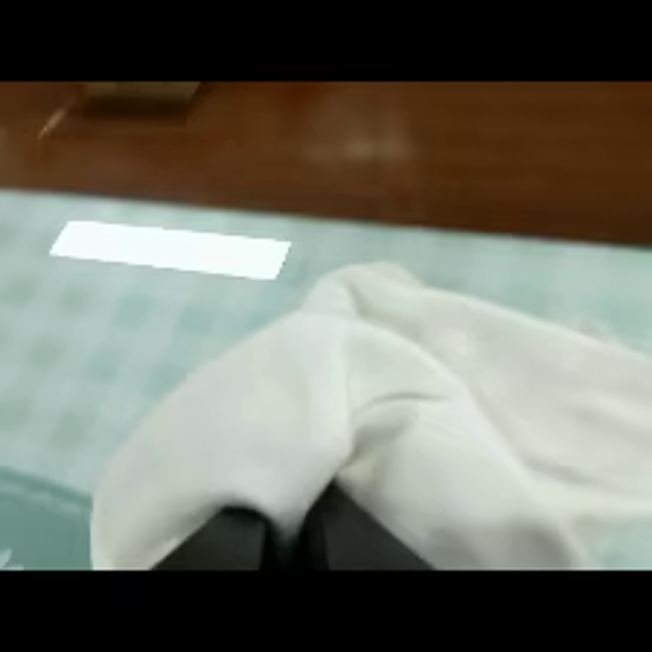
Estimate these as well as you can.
**Question:** What depth would a depth sensor at the camera report for the surface at (x=187, y=548)?
**Answer:** The surface at (x=187, y=548) sits about 14.0 cm away.

